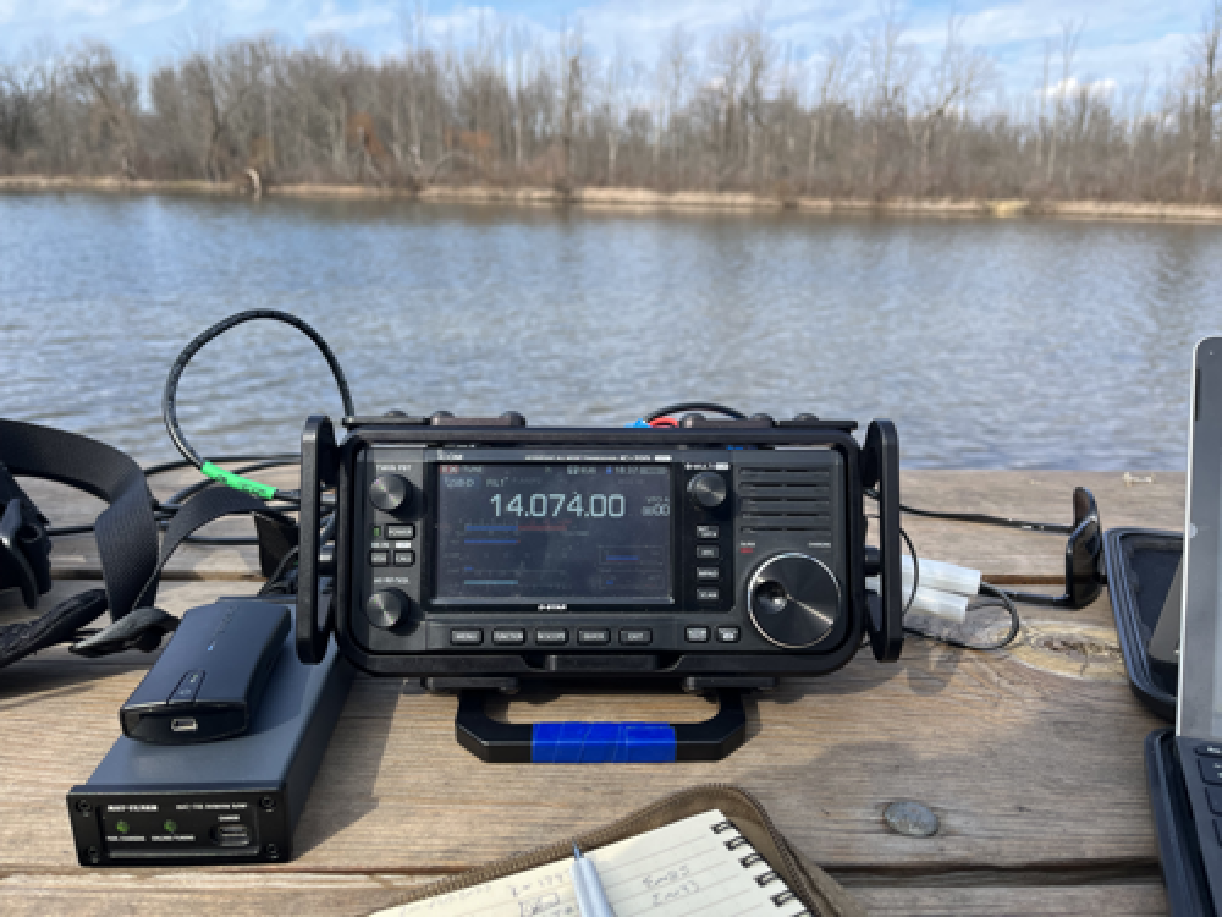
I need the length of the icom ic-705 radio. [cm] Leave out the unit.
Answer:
23.5
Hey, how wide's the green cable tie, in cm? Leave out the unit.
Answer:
0.8
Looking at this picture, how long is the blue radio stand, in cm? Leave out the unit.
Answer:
11.2
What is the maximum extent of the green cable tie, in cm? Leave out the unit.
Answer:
4.0
